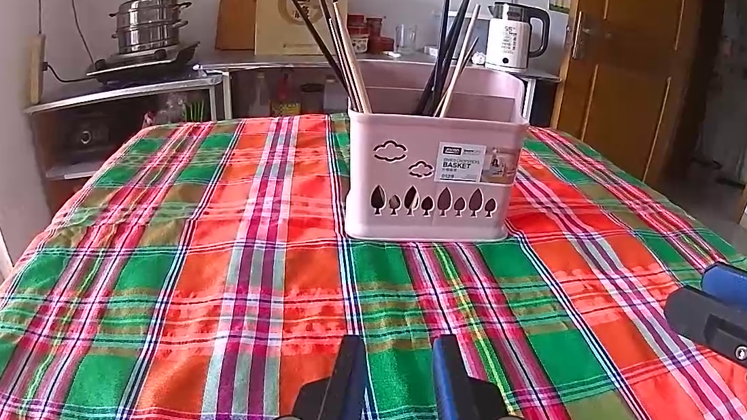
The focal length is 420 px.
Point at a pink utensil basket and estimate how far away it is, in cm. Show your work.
Position in the image: (428, 179)
Opposite edges: (350, 149), (519, 155)
Size in pixels = sqrt((519 - 350)**2 + (155 - 149)**2) = 169 px
Real size ~ 13.9 cm
Distance = focal length * real size / size in pixels = 420 * 13.9 / 169 = 34.5 cm
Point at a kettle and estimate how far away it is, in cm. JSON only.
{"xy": [511, 50], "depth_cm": 124.4}
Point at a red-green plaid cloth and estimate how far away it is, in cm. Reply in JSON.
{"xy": [202, 280], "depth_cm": 28.6}
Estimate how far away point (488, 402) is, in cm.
8.8
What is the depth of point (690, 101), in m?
2.547
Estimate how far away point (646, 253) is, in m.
0.365
